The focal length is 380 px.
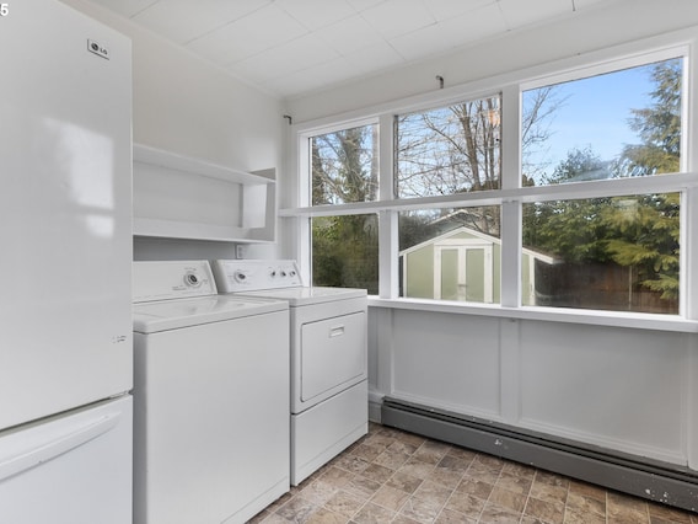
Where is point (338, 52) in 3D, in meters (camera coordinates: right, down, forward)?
(-0.07, -1.31, 2.37)

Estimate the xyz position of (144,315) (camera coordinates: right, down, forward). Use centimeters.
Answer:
(-74, 19, 136)

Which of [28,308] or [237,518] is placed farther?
[237,518]

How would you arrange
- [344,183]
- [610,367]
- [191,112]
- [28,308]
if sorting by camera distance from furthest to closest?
1. [344,183]
2. [191,112]
3. [610,367]
4. [28,308]

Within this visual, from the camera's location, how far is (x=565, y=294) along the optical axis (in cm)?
212

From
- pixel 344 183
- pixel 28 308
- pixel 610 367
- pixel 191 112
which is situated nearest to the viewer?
pixel 28 308

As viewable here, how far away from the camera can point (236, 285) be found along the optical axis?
2.20m

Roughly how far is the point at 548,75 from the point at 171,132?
2.17 meters

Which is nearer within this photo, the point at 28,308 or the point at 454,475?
the point at 28,308

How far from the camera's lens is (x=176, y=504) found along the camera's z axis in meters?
1.33

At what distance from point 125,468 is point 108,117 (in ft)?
3.38

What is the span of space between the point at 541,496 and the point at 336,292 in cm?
144

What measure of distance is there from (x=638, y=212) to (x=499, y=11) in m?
1.25

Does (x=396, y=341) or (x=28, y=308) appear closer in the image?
(x=28, y=308)

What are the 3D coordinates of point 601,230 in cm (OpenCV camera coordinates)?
(133, -17, 202)

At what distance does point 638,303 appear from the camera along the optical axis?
195 cm

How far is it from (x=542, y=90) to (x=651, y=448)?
1954mm

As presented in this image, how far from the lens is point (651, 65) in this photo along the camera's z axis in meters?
1.91

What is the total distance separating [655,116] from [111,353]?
2.55 meters

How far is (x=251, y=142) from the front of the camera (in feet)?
9.08

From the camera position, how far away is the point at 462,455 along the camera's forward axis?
2202mm

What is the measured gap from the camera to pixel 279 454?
1765mm

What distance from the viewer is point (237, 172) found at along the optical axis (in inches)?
94.1
